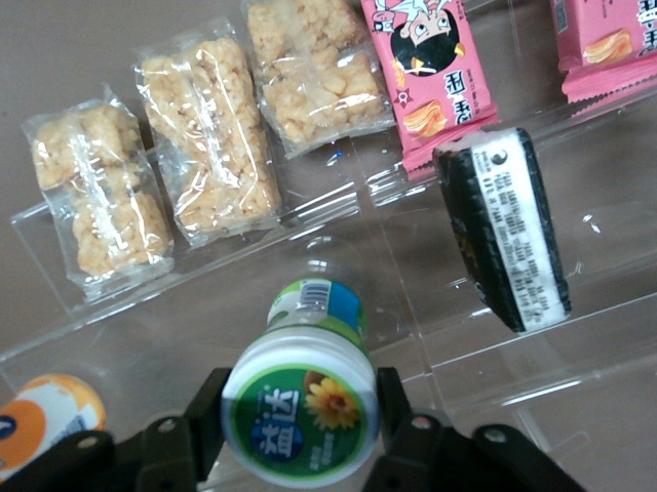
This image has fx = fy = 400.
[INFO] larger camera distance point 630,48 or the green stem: Not in this picture.
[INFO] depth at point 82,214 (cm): 24
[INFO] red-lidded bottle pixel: Not in this picture.
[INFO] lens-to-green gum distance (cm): 13
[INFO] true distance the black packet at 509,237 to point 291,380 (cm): 9
